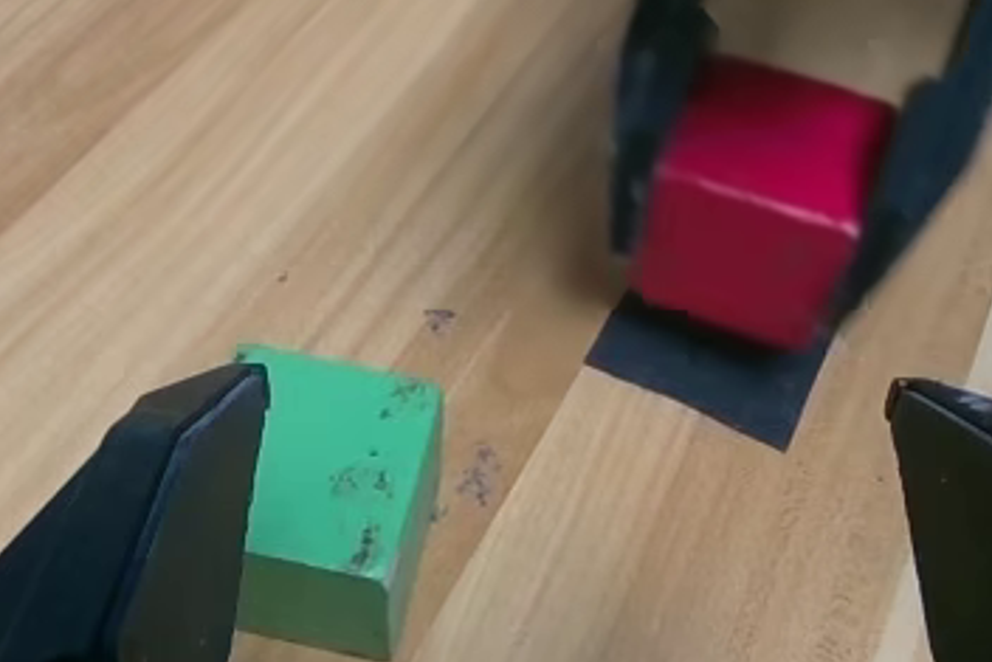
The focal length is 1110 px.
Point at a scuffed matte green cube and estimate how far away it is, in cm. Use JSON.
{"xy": [348, 466], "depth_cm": 18.8}
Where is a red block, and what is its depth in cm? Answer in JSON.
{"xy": [767, 170], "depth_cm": 21.1}
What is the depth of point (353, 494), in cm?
18.5
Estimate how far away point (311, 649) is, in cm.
21.1
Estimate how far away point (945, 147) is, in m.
0.20
